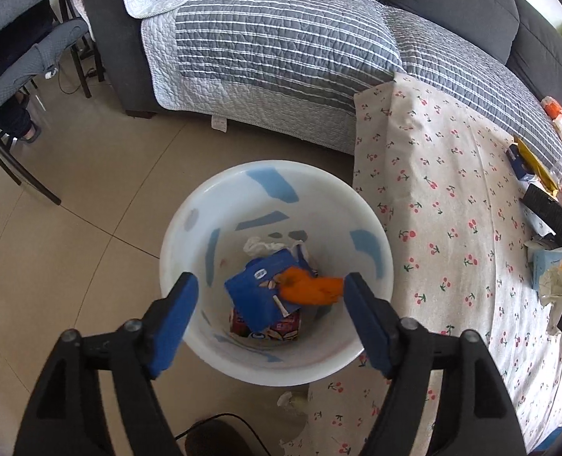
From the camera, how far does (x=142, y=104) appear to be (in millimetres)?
575

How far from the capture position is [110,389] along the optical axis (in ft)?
1.100

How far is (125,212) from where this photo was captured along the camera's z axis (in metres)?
0.512

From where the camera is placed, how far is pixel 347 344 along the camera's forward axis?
0.164 metres

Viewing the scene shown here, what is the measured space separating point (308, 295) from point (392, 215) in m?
0.123

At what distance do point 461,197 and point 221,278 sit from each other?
0.314 meters

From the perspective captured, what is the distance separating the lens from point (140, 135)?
0.618 m

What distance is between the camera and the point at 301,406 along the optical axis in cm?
33.5

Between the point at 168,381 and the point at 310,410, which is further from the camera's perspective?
the point at 168,381

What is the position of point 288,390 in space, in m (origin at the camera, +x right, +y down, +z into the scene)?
(0.017, 0.315, 0.388)

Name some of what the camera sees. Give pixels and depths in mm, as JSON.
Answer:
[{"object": "orange scrap", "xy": [311, 289], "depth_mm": 257}, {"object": "white bin", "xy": [373, 218], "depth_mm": 202}]

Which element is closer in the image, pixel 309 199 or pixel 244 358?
pixel 244 358

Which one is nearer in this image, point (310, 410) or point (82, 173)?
point (310, 410)

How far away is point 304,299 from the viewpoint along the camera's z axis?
0.845 feet

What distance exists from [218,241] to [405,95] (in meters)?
0.323

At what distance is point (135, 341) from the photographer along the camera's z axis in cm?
6.4

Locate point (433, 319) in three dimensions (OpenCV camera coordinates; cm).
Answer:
(12.5, 7.7, 15.8)

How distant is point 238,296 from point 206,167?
415 millimetres
